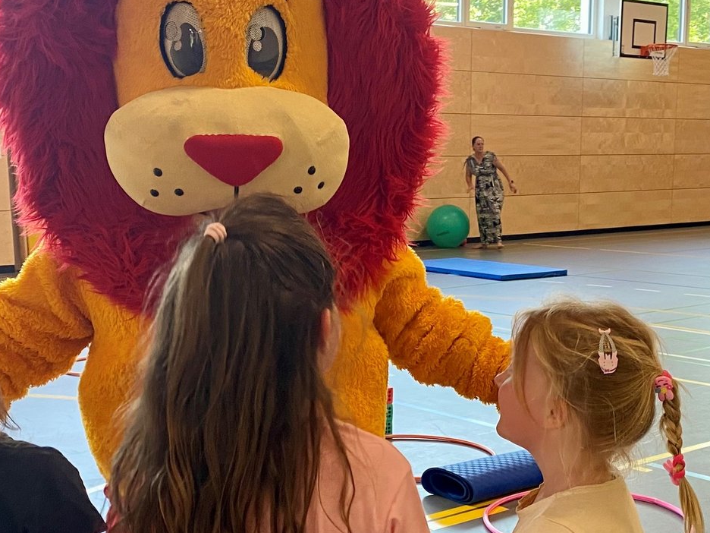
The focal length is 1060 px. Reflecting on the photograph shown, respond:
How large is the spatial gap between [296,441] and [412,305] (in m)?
0.98

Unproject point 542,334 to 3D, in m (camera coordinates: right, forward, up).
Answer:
(0.27, 1.52, -0.10)

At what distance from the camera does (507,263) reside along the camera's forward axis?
468 inches

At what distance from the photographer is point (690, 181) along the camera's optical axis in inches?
701

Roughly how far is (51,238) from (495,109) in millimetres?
13312

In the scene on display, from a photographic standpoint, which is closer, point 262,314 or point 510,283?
point 262,314

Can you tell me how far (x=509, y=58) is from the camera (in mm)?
14948

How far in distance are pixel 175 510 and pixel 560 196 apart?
49.7 feet

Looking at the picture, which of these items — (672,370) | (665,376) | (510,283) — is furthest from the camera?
(510,283)

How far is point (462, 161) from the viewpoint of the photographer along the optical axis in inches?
581

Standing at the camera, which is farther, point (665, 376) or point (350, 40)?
point (350, 40)

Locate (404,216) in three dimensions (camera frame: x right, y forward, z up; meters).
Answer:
(0.10, 2.16, 0.10)

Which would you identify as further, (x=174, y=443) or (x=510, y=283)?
(x=510, y=283)

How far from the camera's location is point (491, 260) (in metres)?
12.3

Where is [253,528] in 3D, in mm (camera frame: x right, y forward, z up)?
(-121, 1276, -316)

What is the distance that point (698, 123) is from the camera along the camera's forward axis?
17.6m

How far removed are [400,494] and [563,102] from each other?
49.1 feet

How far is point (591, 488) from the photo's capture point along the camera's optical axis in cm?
148

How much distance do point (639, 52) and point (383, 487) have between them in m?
16.1

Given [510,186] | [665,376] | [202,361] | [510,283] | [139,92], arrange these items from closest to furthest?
[202,361] → [665,376] → [139,92] → [510,283] → [510,186]

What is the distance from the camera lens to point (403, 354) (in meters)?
2.27

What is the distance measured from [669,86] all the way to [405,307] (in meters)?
15.9

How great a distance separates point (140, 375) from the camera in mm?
1320
